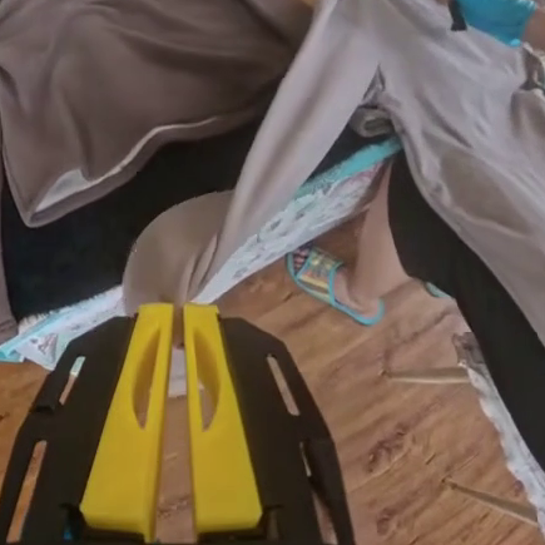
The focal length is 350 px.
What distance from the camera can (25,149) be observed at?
0.339 meters

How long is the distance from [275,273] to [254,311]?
0.377 feet

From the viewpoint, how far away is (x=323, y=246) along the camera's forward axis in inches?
37.80

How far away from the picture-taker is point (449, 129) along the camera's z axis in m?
0.438

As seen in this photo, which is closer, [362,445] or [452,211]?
[452,211]

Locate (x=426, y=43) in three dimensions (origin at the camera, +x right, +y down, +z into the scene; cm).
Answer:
(26.4, -35.9, 48.6)

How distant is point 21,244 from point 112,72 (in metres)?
0.251

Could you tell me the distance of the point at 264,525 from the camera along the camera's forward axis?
0.059 m

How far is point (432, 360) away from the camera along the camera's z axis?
0.926m

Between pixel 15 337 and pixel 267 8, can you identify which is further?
pixel 267 8

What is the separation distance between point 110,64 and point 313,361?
0.779 metres

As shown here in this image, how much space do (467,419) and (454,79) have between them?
0.849 metres

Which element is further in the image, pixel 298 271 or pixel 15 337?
pixel 298 271

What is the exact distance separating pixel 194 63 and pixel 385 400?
33.81 inches

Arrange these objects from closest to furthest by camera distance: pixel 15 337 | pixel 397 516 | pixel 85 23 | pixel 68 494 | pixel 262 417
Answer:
1. pixel 68 494
2. pixel 262 417
3. pixel 15 337
4. pixel 85 23
5. pixel 397 516

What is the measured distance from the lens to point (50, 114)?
359 millimetres

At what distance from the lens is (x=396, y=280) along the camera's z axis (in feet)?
2.151

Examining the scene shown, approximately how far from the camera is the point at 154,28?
0.428 metres

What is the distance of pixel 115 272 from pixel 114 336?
0.281 m

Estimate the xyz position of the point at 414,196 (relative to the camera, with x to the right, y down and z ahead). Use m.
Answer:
(0.194, -0.103, 0.466)

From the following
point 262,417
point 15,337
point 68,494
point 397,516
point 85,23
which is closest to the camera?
point 68,494

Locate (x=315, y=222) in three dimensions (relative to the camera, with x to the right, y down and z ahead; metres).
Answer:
(0.074, -0.085, 0.610)

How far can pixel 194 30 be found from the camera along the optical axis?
43.0 cm
